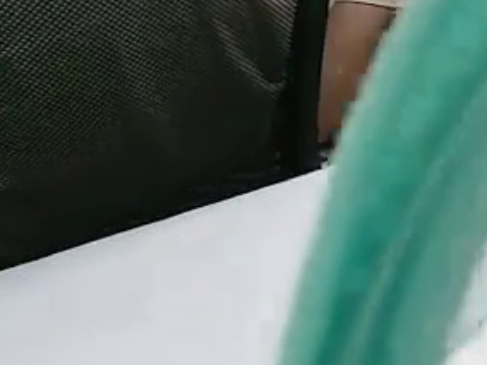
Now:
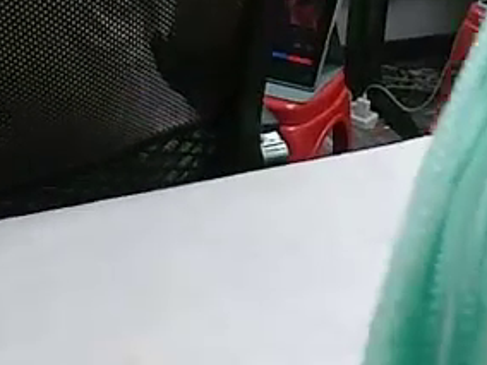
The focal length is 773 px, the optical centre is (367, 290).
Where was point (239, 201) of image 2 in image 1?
[305, 206]
